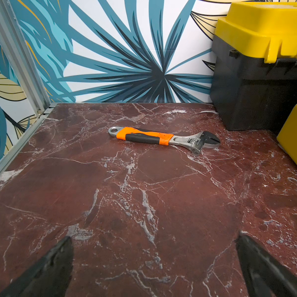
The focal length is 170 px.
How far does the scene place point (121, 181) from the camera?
0.247 metres

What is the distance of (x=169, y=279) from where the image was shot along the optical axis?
16.3cm

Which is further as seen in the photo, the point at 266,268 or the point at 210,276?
the point at 210,276

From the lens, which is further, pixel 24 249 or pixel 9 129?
pixel 9 129

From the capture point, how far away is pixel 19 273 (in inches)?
6.75

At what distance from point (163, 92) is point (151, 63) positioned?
72 mm

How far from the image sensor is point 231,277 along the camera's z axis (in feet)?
0.532

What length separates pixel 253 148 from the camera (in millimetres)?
289

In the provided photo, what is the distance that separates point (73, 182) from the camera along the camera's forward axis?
25.0 cm

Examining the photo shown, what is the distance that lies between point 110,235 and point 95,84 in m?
0.351

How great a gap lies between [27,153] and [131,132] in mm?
184

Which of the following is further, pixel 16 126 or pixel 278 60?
pixel 16 126

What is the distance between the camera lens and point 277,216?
204 millimetres

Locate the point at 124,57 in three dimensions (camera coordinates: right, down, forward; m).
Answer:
(-0.054, -0.198, 0.387)

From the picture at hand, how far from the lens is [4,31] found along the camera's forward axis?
34.1 centimetres

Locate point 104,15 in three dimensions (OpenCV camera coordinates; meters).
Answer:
(-0.088, -0.254, 0.341)

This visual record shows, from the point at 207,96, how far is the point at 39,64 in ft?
1.376
